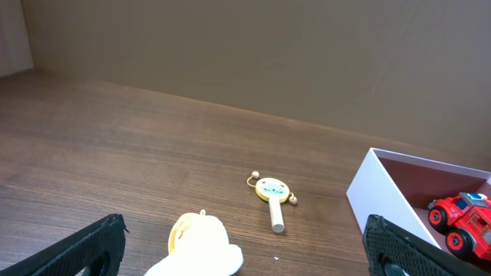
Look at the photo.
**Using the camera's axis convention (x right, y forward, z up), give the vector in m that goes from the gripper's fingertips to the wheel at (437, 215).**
(0.286, 0.273, -0.081)

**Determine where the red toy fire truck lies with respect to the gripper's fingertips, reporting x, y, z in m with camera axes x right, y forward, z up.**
(0.292, 0.243, -0.071)

